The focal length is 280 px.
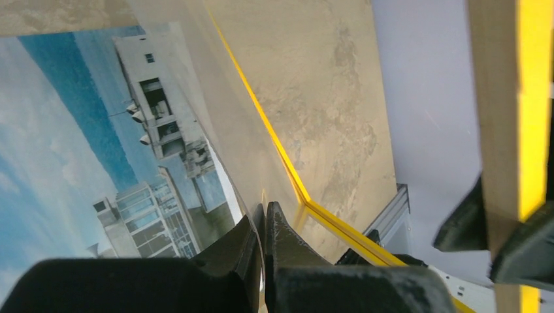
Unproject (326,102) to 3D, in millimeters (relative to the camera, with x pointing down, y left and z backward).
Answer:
(-110, -88, -541)

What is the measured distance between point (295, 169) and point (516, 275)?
0.38m

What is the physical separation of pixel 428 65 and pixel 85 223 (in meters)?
0.70

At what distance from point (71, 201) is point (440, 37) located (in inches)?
27.79

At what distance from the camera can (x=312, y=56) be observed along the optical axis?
19.76 inches

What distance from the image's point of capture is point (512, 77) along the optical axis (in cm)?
9.2

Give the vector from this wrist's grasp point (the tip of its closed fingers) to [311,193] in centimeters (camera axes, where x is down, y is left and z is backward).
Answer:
(3.8, -6.4, -37.5)

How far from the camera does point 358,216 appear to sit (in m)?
0.65

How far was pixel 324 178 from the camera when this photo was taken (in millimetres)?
549

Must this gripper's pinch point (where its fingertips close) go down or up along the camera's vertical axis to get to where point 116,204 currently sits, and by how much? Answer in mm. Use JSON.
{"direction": "down", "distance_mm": 22}

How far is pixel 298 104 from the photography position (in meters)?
0.48

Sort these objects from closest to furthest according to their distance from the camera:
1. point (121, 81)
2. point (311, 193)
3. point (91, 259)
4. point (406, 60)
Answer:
point (91, 259), point (121, 81), point (311, 193), point (406, 60)

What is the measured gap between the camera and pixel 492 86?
99 mm

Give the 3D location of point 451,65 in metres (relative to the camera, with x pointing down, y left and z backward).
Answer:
(-0.205, -0.371, -0.606)

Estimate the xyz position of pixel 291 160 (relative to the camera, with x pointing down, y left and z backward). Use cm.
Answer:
(0.2, -1.8, -48.3)

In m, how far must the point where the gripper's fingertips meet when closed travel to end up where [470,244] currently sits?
0.11

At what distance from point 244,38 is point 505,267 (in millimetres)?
384

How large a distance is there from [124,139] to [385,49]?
2.038ft

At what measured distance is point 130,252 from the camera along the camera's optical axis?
1.000ft

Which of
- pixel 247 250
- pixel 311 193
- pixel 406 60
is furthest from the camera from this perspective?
pixel 406 60

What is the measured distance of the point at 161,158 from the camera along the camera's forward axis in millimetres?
322

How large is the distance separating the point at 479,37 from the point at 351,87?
52.3 cm

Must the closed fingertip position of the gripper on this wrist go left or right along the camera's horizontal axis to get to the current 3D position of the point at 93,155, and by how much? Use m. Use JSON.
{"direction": "left", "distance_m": 0.178}

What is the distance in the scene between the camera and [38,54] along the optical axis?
24.3 centimetres

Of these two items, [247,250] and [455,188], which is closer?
[247,250]

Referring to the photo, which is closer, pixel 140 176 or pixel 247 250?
pixel 247 250
